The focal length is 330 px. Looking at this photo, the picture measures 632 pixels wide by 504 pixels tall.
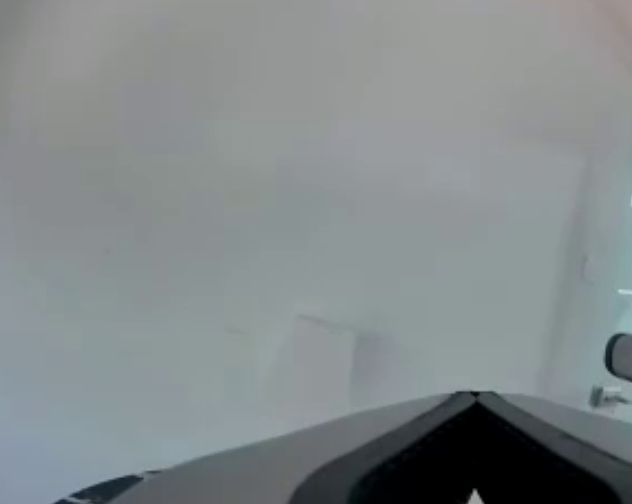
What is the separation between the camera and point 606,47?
0.825m

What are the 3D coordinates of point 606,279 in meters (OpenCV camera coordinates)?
(0.965, 0.120, 0.842)

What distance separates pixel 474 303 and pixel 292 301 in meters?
0.449

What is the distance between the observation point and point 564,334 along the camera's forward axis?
0.836 metres

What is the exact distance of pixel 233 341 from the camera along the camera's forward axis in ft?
2.344

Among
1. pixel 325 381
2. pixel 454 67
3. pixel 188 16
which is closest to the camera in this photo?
pixel 325 381

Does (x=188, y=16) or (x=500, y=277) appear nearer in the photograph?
(x=188, y=16)

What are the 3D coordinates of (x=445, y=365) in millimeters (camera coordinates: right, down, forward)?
(304, 295, 783)

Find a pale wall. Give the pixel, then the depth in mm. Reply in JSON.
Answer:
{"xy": [248, 147], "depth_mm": 710}

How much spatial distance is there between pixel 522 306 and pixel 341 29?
0.884 m

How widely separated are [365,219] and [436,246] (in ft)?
0.619

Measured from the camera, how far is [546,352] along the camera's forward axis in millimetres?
827

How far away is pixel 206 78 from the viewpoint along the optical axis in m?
0.692

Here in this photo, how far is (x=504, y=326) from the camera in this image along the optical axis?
2.654 feet

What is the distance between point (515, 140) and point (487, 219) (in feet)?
0.874

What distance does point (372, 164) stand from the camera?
0.748 m

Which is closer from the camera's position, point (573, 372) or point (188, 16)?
point (188, 16)

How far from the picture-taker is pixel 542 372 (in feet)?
2.703
